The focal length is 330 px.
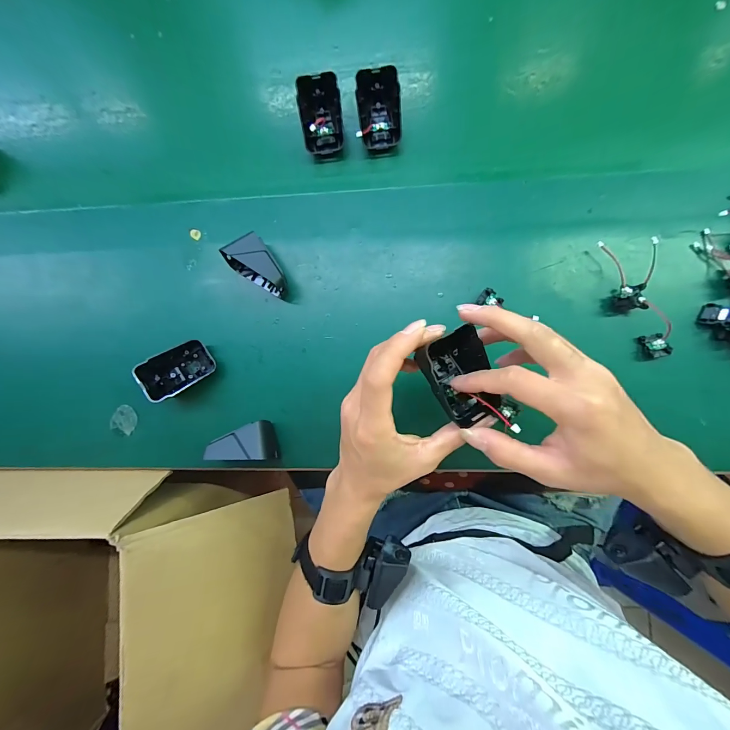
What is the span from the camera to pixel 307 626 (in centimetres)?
30.0

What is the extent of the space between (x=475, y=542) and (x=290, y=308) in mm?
327

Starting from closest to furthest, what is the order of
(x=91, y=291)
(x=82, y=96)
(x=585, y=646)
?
(x=585, y=646), (x=91, y=291), (x=82, y=96)

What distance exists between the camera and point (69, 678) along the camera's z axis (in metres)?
0.607

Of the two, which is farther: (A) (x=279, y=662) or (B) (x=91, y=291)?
(B) (x=91, y=291)

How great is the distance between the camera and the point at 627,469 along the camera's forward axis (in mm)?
202

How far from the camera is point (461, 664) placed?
0.253m

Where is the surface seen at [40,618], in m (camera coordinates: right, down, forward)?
(-0.554, 0.433, 0.568)

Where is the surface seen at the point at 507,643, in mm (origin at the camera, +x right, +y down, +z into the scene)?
(104, 202, 242)

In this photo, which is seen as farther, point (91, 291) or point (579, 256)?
point (91, 291)

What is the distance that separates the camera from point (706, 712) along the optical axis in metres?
0.191

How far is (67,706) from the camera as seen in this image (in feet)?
1.981

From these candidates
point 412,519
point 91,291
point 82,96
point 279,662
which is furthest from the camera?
point 82,96

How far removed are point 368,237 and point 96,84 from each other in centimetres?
126.5

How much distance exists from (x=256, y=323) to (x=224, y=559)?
256 mm

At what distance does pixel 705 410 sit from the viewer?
32.2 cm

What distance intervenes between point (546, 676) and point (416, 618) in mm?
119

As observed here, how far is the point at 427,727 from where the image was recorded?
208mm

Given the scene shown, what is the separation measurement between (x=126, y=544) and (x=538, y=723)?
328mm

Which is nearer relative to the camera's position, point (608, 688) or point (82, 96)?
point (608, 688)

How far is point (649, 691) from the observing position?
0.208 m

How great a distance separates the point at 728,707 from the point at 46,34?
64.32 inches

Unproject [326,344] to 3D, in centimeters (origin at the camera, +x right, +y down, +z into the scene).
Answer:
(-4.1, -2.2, 35.3)
